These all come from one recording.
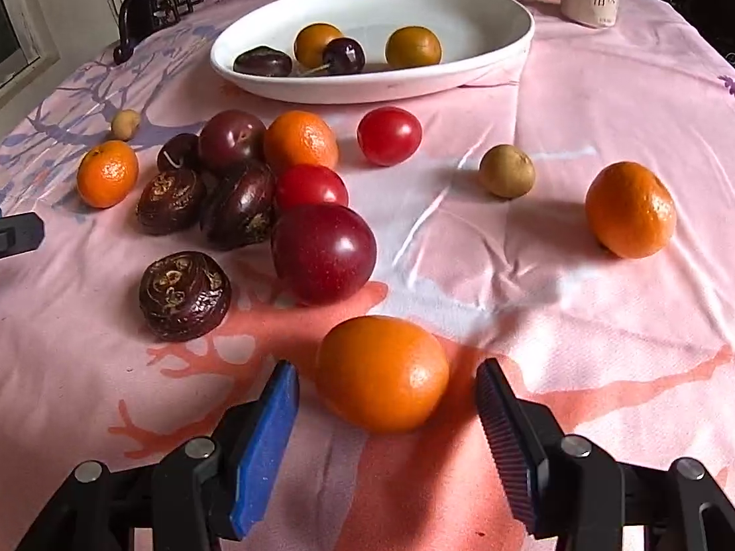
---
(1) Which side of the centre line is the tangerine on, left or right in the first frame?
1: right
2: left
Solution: 2
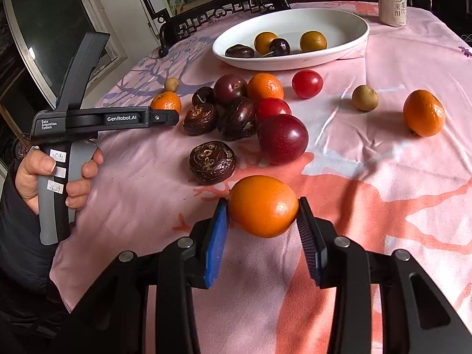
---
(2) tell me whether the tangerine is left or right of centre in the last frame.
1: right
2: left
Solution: 1
